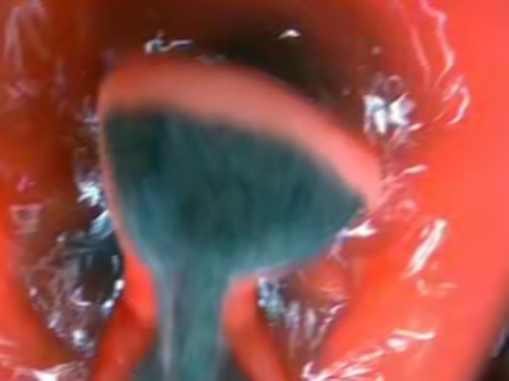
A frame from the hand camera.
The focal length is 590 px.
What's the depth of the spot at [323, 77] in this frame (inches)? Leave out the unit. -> 4.5
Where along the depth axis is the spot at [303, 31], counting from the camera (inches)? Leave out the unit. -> 4.3
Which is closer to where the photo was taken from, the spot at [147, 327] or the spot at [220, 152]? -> spot at [220, 152]
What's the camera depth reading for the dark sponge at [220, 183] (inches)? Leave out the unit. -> 3.6
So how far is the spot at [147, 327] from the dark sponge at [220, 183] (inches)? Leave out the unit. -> 1.5
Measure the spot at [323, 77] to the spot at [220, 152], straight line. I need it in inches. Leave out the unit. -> 1.3
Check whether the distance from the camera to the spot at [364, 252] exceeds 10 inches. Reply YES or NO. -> NO
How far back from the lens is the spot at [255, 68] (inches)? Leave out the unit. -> 4.3
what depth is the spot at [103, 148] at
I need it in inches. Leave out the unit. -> 3.7
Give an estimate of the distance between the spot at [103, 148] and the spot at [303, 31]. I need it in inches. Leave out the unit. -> 1.7
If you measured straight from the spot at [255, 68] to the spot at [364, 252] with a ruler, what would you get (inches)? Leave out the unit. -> 1.8
